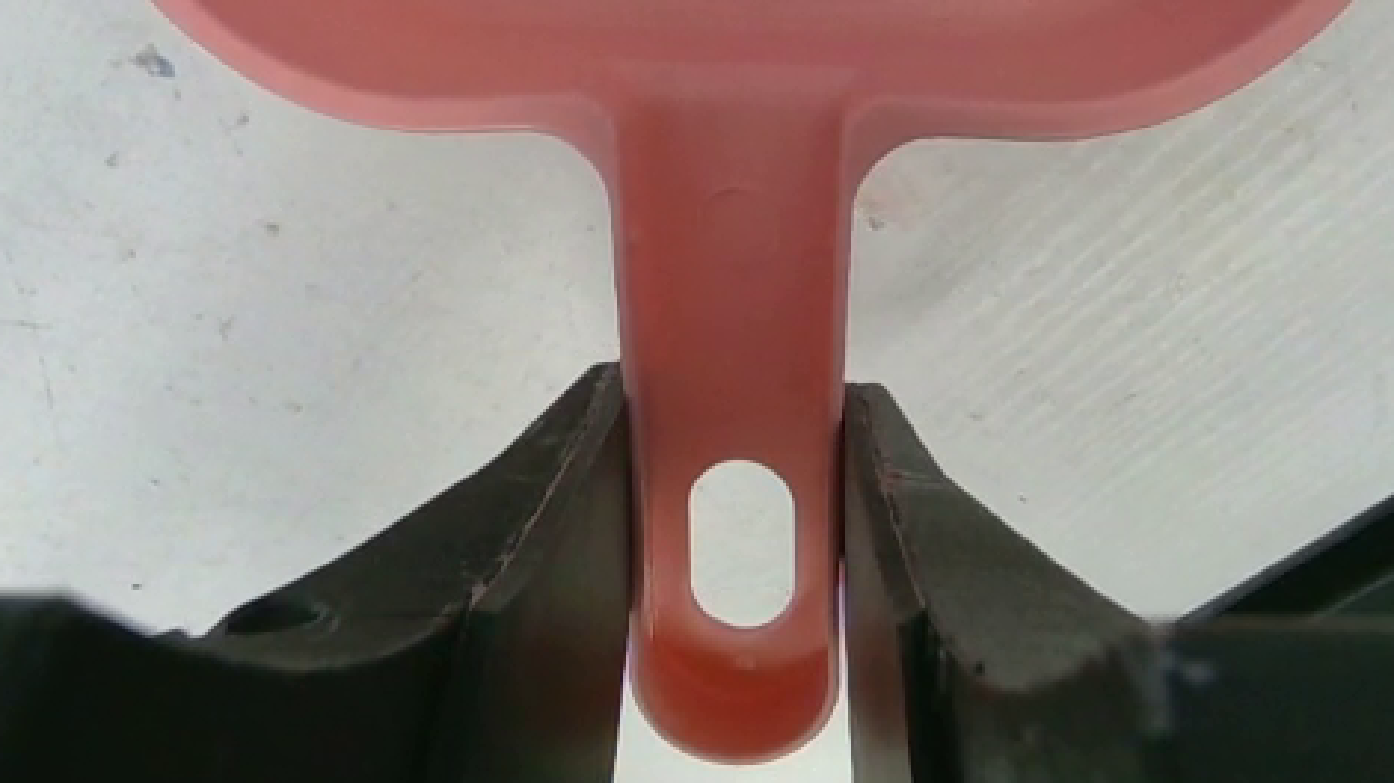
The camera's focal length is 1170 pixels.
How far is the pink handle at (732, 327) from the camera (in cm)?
14.4
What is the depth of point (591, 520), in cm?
10.4
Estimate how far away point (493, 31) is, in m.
0.143
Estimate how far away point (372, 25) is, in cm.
14.0
